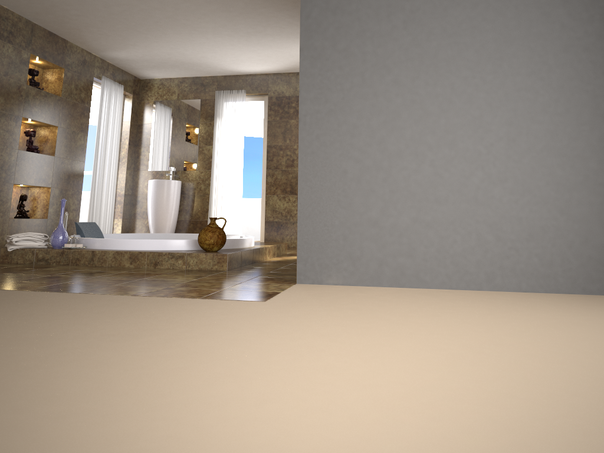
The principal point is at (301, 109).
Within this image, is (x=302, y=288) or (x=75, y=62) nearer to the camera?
(x=302, y=288)

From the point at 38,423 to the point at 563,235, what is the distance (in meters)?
2.77

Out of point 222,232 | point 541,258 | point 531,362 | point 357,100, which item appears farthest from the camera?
point 222,232

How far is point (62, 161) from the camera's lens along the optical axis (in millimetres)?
6089

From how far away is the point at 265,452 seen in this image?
2.86 ft

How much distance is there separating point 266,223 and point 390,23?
4454mm

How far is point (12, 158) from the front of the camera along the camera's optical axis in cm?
532

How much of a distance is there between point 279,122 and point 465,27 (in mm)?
4398

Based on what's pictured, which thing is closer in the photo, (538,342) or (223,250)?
(538,342)

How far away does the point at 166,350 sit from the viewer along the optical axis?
5.02ft

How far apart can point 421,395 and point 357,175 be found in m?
2.05

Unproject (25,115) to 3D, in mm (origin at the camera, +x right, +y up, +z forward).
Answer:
(-2995, -72, 5525)

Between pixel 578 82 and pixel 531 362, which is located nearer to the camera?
pixel 531 362

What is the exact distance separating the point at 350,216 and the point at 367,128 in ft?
1.84

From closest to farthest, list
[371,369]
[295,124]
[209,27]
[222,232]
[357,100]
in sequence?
[371,369], [357,100], [222,232], [209,27], [295,124]

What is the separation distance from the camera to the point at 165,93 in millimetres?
7845

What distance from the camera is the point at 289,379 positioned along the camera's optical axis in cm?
127

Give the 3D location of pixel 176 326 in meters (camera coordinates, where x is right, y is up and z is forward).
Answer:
(-0.46, -0.80, 1.87)

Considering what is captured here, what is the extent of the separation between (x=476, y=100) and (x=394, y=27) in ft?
2.31

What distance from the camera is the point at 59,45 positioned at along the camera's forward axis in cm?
611

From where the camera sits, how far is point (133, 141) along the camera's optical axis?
7.69 m

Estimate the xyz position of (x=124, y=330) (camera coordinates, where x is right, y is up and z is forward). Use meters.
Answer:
(-0.63, -0.78, 1.80)

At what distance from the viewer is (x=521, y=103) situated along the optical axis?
310 cm
